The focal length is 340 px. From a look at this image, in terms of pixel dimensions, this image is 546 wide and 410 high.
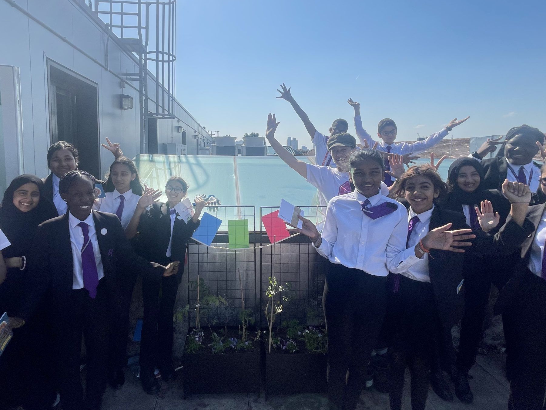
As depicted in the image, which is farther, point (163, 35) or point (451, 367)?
point (163, 35)

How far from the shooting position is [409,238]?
2487mm

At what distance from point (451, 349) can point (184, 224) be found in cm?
226

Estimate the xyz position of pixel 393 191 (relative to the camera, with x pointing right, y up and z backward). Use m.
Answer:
(0.92, 0.11, -2.71)

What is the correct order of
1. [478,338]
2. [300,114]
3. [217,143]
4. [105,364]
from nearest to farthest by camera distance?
[105,364], [478,338], [300,114], [217,143]

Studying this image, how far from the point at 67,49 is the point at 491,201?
18.7ft

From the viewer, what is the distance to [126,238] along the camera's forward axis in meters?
2.61

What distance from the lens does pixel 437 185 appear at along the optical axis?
246cm

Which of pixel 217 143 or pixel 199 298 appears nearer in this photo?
pixel 199 298

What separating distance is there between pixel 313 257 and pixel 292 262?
22cm

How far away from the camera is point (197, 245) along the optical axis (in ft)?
10.8

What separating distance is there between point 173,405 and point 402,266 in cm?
216

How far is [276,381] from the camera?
3.00 metres

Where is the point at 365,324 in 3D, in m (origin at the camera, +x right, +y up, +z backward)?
(0.62, -0.82, -2.49)

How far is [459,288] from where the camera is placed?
251 cm

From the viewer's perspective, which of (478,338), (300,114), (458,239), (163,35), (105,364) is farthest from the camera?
(163,35)

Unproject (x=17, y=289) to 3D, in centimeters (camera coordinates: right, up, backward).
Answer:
(-186, -61, -238)

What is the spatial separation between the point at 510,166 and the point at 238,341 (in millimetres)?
3042

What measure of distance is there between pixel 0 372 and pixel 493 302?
449cm

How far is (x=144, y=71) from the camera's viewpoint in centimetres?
837

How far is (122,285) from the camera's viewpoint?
2721 mm

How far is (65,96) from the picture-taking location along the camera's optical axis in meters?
5.96

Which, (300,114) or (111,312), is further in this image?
(300,114)
